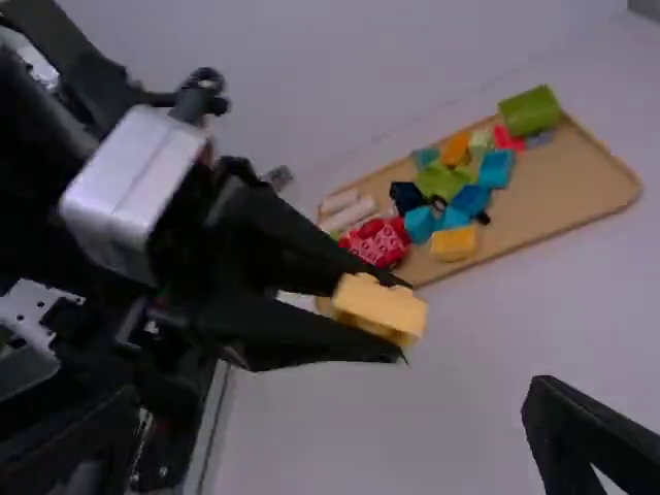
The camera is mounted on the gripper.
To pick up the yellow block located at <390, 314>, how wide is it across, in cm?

2 centimetres

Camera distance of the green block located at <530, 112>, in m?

0.51 metres

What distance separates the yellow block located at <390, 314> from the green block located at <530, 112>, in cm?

48 centimetres

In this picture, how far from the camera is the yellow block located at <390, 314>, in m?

0.15 metres

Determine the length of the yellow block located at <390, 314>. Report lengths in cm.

4 centimetres

